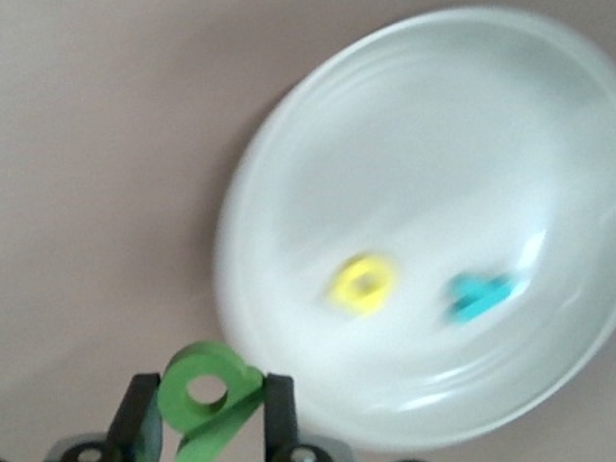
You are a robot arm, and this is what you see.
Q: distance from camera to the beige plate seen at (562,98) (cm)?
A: 27.4 cm
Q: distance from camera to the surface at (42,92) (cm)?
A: 22.9 cm
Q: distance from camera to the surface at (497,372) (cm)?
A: 31.5 cm
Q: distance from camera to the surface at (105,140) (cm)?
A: 24.1 cm
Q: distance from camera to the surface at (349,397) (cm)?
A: 29.5 cm
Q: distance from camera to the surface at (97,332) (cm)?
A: 26.7 cm
